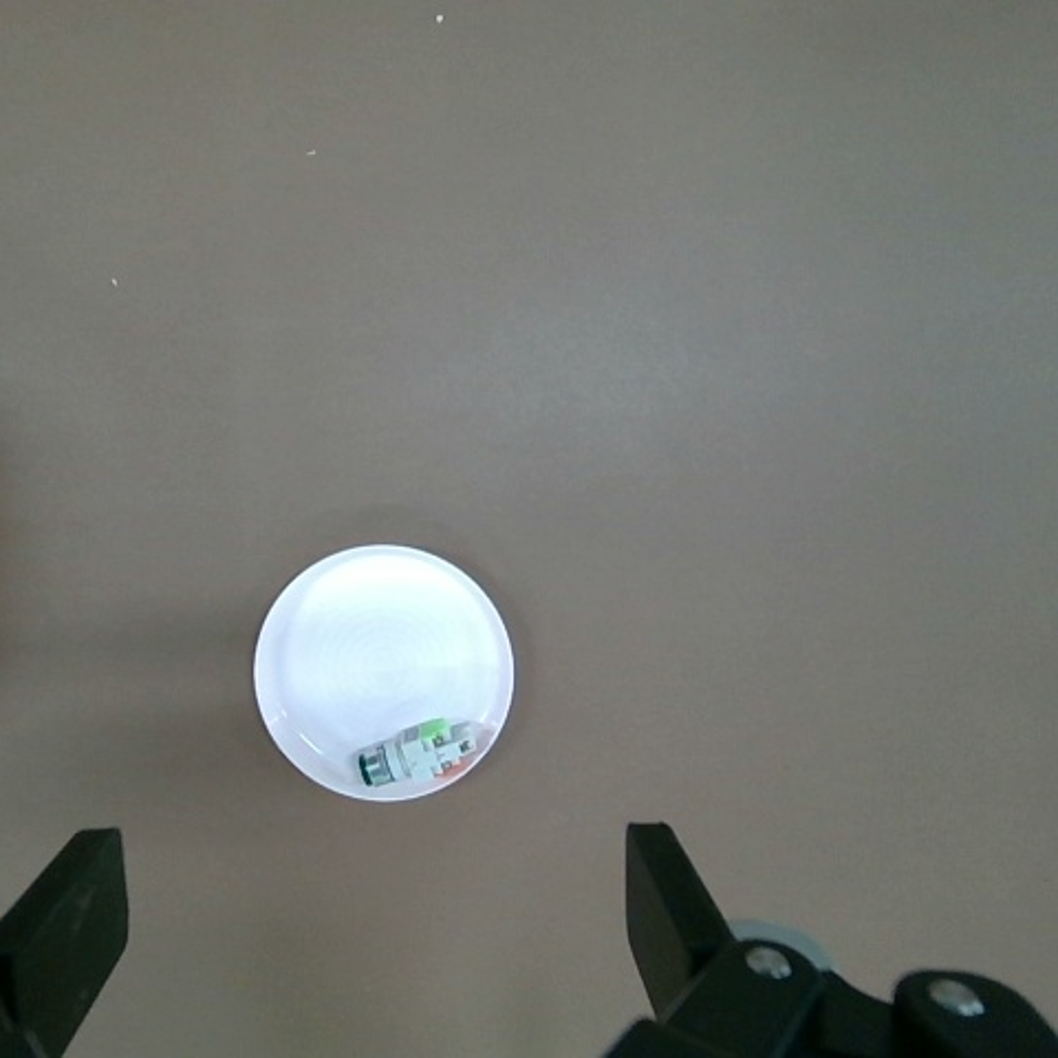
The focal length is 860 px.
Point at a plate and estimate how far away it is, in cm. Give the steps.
Location: (380, 640)
Edges: (254, 673), (512, 673)
Span in pixels = 512 − 254 = 258 px
Actual span ≈ 18.4 cm
Depth = focal length × actual span / span in pixels = 860 × 18.4 / 258 = 61.3 cm
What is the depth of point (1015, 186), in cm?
59.1
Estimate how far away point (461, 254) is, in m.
0.602
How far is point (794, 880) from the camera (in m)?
0.626
